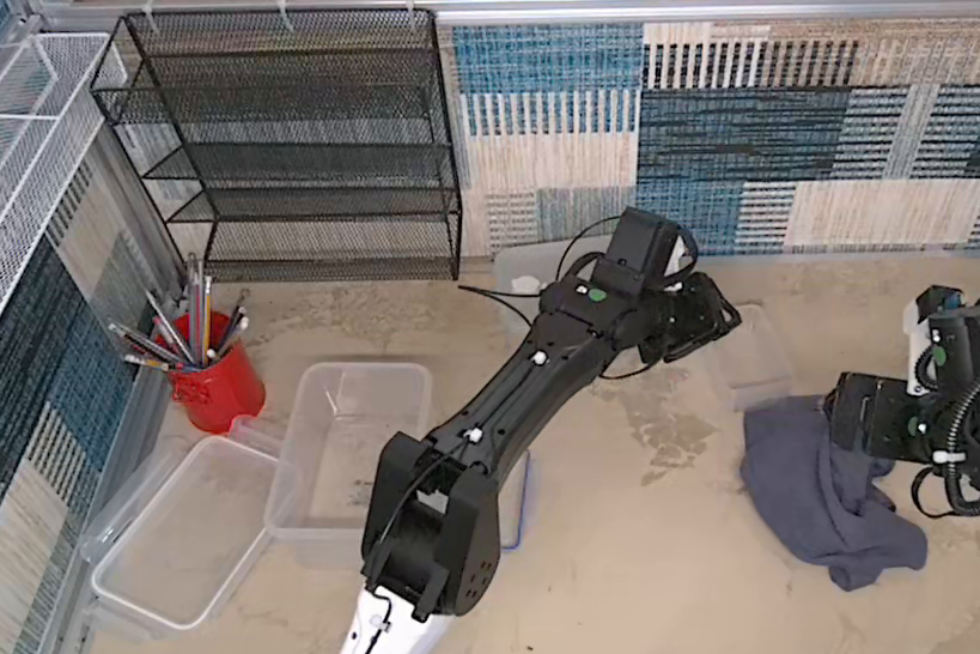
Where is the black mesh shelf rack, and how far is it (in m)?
(291, 158), 1.137 m
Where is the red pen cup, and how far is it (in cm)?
(217, 391), 100.5 cm
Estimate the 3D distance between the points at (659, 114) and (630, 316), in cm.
39.7
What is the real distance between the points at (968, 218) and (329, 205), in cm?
85.2
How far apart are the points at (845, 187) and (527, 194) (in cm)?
41.6
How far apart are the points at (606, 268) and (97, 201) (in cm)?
66.2
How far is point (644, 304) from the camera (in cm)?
87.4
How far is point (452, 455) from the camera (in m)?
0.665
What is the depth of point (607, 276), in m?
0.842
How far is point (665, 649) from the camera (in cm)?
90.2
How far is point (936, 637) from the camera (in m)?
0.905
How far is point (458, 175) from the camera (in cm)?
113.2
